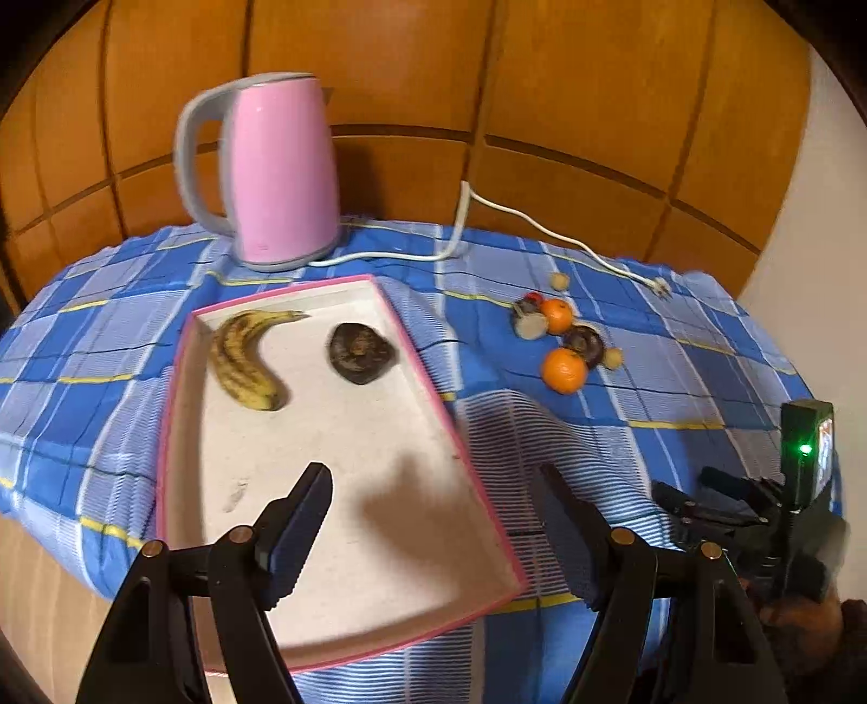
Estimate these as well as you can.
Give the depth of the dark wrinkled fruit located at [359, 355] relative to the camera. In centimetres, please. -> About 23.9 centimetres.
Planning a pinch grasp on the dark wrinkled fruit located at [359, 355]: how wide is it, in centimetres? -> About 4.9 centimetres.
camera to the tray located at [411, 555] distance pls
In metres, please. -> About 0.168 metres.
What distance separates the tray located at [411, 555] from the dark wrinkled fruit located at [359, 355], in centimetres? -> About 14.2 centimetres.
